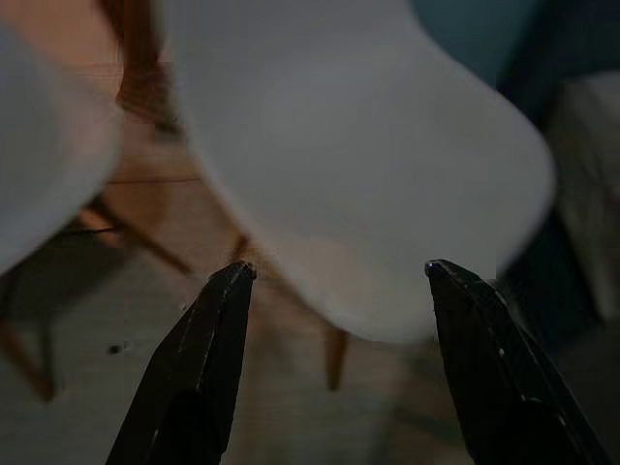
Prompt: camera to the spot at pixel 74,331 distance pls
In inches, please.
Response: 34.0 inches

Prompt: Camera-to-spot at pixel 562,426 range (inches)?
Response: 2.5 inches

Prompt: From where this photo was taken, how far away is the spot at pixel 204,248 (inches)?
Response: 38.4 inches

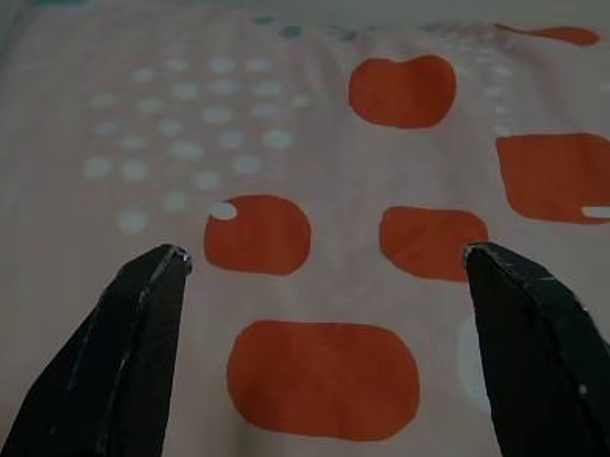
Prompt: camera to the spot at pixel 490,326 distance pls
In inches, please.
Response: 4.1 inches

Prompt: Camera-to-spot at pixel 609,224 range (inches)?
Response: 11.1 inches

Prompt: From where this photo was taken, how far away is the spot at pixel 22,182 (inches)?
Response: 12.4 inches

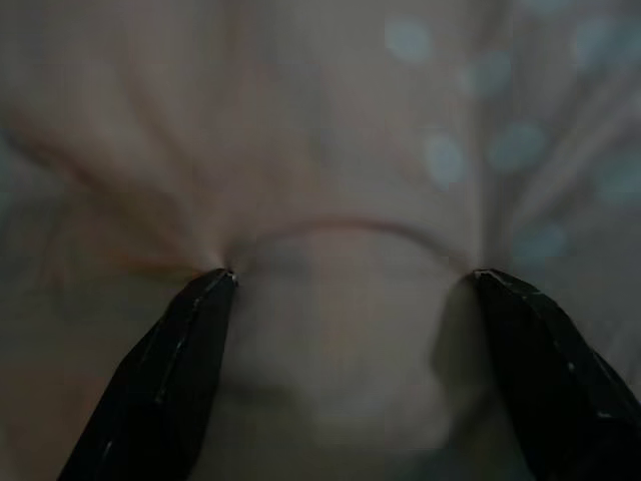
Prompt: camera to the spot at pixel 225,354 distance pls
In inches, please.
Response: 3.7 inches

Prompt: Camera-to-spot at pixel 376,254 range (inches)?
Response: 4.0 inches

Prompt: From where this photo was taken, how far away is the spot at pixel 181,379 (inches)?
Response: 2.9 inches

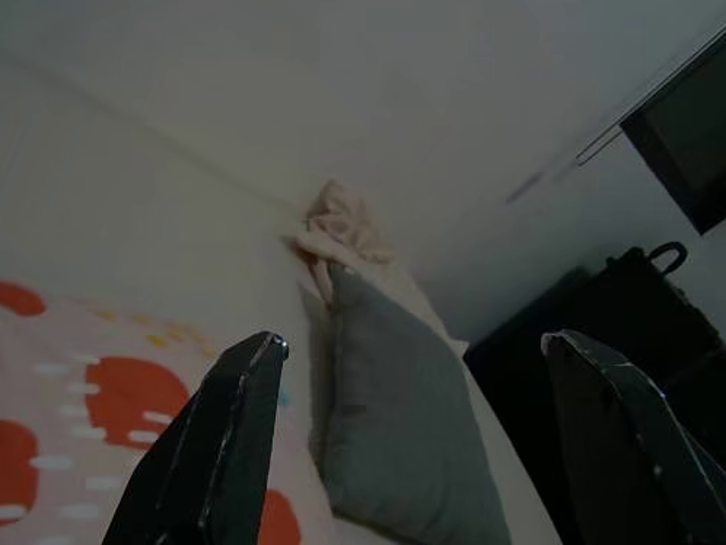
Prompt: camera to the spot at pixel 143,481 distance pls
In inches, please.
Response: 3.0 inches

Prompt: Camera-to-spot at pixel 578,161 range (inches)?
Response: 52.9 inches

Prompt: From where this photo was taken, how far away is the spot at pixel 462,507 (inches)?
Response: 27.7 inches

